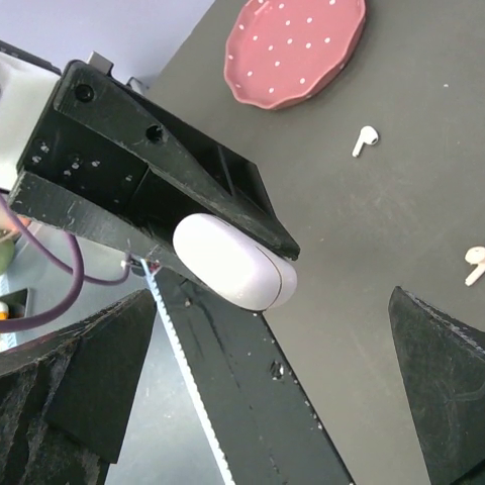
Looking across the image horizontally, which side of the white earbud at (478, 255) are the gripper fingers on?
Left
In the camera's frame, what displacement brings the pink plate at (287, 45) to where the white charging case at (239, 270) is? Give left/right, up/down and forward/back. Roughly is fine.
Left: 2 cm; down: 25 cm; back: 33 cm
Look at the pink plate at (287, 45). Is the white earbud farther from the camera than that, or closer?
Closer
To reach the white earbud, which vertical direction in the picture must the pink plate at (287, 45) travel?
Down
